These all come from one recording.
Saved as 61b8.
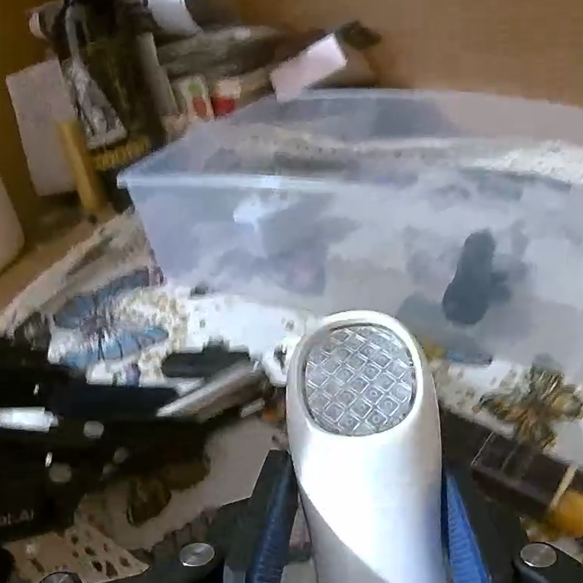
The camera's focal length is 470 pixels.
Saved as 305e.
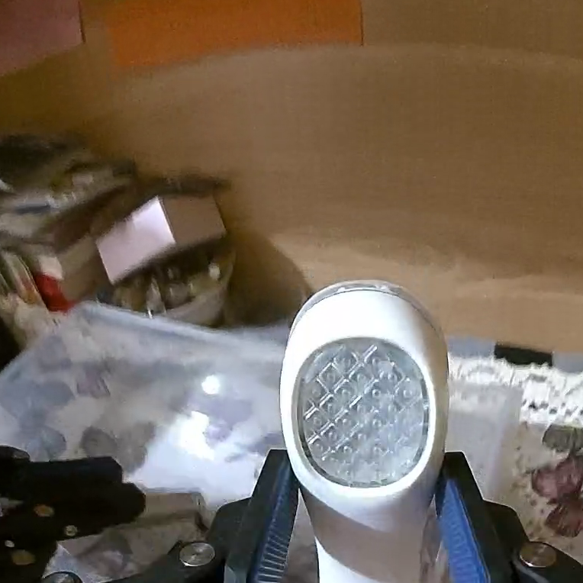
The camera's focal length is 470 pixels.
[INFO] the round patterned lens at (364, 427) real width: 3 centimeters
